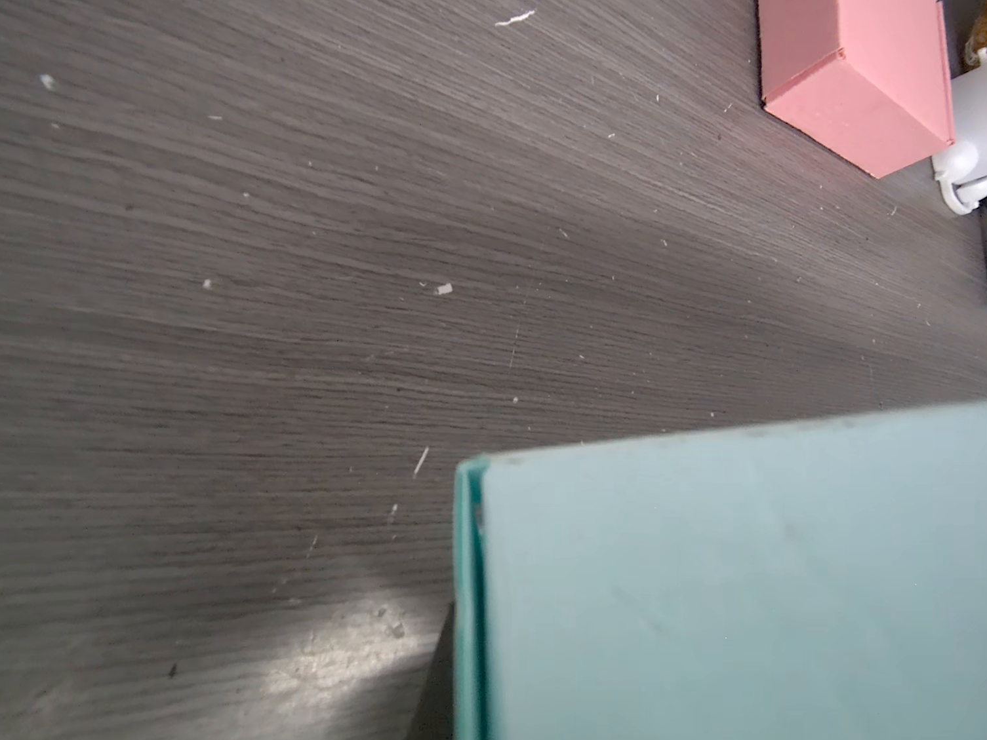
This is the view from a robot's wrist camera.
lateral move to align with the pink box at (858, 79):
20.8 centimeters to the right.
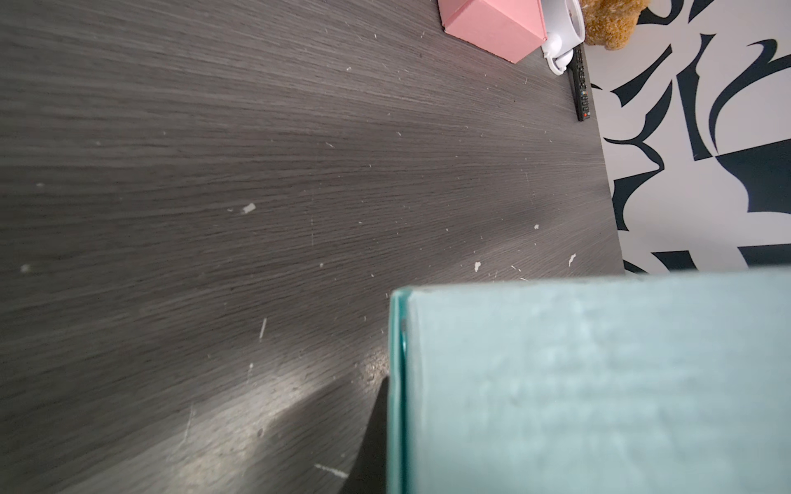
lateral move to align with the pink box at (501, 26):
10.0 centimeters to the right.
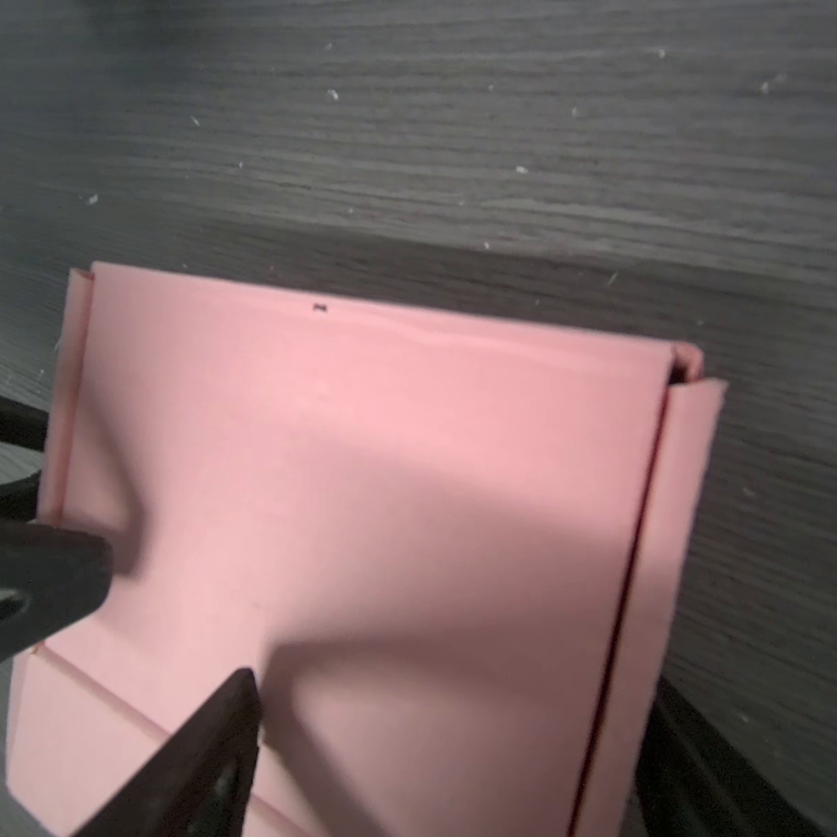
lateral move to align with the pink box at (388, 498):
1.2 centimeters to the left.
